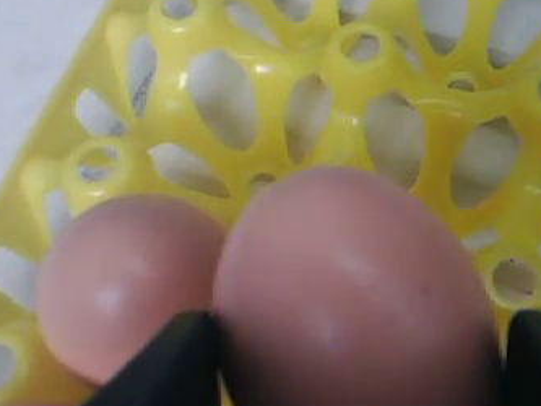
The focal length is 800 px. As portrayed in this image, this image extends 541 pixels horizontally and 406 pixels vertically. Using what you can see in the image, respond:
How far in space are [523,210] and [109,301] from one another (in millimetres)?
100

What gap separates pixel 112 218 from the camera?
0.163 meters

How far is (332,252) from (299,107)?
111mm

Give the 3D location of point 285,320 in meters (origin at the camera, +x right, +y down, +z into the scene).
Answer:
(0.002, 0.016, 0.111)

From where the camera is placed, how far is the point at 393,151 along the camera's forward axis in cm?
21.7

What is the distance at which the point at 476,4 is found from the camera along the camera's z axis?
8.93 inches

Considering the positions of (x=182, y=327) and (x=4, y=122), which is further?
(x=4, y=122)

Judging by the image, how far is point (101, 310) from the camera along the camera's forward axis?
15.5 cm

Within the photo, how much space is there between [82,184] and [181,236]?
0.047 metres

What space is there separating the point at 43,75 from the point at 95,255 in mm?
118

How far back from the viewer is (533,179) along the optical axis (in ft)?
0.637

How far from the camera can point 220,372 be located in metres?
0.120

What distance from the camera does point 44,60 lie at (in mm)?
262

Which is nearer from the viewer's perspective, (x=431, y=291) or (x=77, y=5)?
(x=431, y=291)

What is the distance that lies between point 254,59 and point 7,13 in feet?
0.340

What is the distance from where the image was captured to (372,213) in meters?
0.115

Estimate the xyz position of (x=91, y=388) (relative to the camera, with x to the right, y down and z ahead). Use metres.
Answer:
(-0.035, 0.036, 0.165)

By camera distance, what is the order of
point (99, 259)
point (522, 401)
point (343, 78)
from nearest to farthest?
point (522, 401) < point (99, 259) < point (343, 78)

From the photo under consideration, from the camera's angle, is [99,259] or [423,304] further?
[99,259]

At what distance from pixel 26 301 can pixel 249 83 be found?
8.1cm

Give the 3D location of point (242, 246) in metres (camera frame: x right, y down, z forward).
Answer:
(-0.004, 0.006, 0.120)

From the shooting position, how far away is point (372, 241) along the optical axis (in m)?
0.112

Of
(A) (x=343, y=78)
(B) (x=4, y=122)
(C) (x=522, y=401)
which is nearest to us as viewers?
(C) (x=522, y=401)
